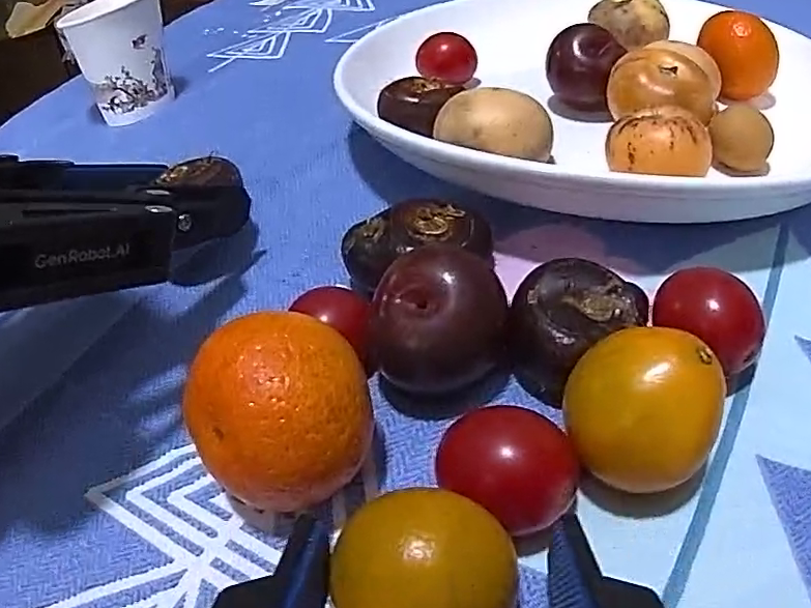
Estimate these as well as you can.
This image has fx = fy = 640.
Prompt: Suppose the round yellow-orange fruit @ column 425, row 582 is centered in the frame; which way should the camera turn to center the large orange @ column 278, row 408 instead, left or right?
Response: left

Prompt: If something struck the large orange @ column 278, row 408 on its right as seen in the photo, would the large orange @ column 278, row 408 move toward the middle or the edge of the frame?
Response: the edge

Prompt: Pulling a blind down over this picture from the top, which disappears first: the small red tomato @ column 508, row 470 or the round yellow-orange fruit @ column 425, row 582?
Response: the small red tomato

